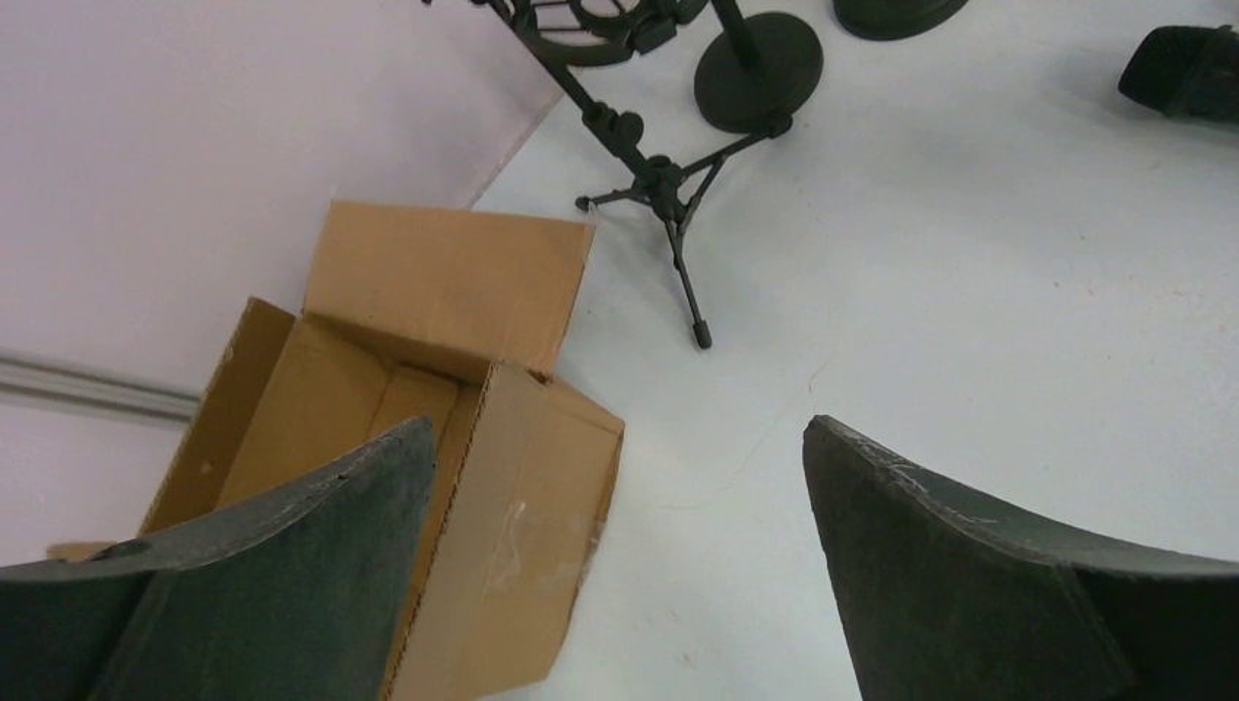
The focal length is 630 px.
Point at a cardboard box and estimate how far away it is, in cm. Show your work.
Position in the image: (424, 335)
Edges: (231, 341), (604, 516)
Size in pixels = √((604 - 231)² + (516 - 341)²) = 412 px
True size ≈ 30.0 cm
Depth = focal length · true size / size in pixels = 630 · 30.0 / 412 = 45.9 cm
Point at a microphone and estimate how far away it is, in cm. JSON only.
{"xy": [1181, 76], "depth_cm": 35.1}
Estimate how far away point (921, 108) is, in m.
0.458
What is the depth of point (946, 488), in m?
0.098
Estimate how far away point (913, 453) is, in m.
0.398
